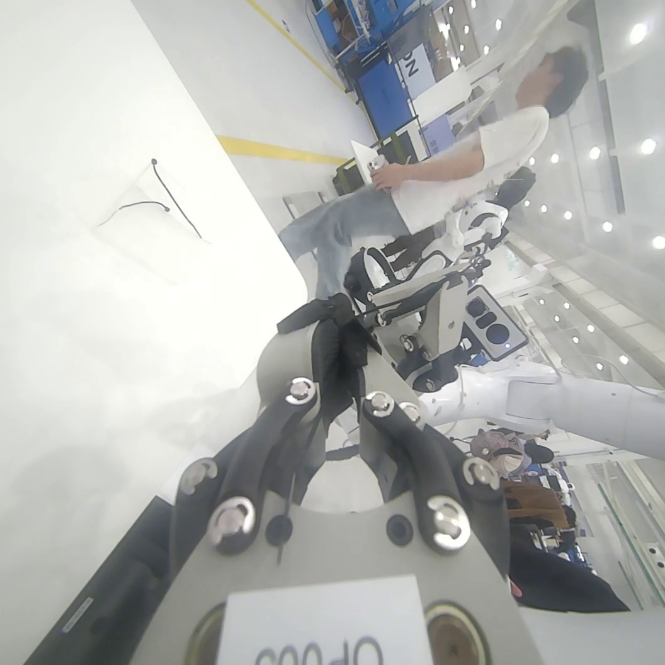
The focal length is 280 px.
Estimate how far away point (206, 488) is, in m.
0.070
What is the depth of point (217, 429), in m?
0.309
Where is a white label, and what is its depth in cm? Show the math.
Position in the image: (366, 622)
Endpoints: (225, 620), (424, 620)
Size in the image = 424 - 225 = 199 px
Actual size ≈ 3.3 cm
Distance = focal length · actual size / size in the image = 280 · 3.3 / 199 = 4.6 cm
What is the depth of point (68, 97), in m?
0.289
